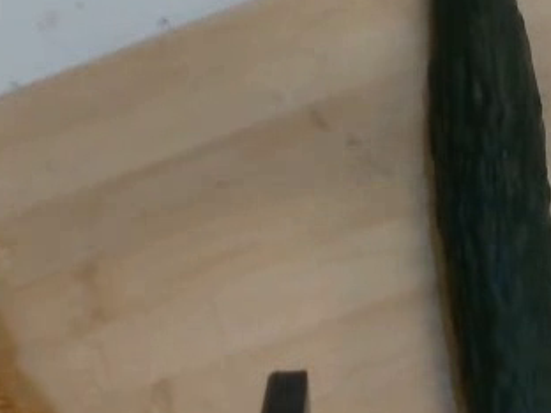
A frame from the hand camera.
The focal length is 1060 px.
How far from the camera would you say the cucumber near (x=505, y=235) is? Round it. -> 31cm
How far from the camera would you say the surface at (x=445, y=217) is? Round it. -> 32cm
How far from the camera would you say the surface at (x=11, y=150) is? Round it. -> 39cm
How far from the camera would you say the surface at (x=375, y=399) is? Round it. -> 34cm
How far from the camera would you say the surface at (x=255, y=168) is? Round it. -> 37cm
